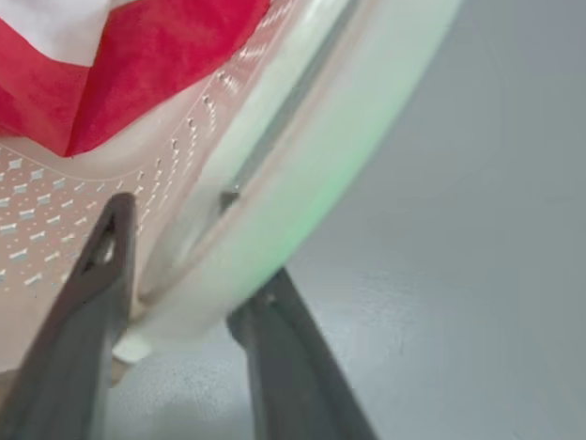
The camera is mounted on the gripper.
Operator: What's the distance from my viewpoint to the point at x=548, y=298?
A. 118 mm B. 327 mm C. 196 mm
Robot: B
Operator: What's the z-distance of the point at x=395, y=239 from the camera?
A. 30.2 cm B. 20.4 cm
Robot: A
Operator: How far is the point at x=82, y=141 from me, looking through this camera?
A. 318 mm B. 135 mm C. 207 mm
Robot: C
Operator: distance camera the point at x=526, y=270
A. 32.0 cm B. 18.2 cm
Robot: A
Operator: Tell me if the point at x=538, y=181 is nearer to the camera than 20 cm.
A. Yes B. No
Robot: B
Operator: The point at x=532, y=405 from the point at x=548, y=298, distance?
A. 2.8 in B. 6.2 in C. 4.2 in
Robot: A
